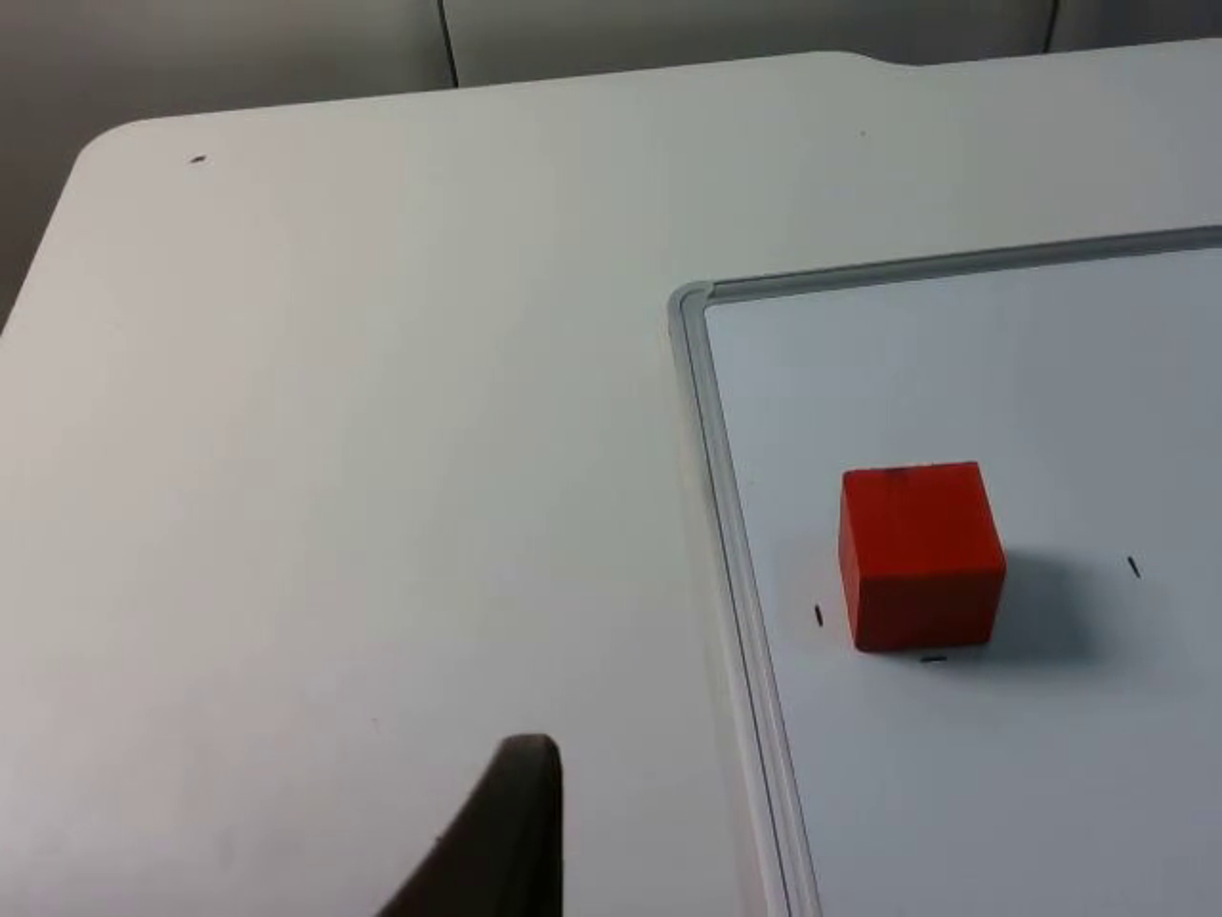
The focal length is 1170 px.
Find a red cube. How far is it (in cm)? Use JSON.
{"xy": [923, 558], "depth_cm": 40.9}
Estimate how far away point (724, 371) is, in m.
0.558
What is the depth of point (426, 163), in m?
0.704
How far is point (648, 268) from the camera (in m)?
0.620
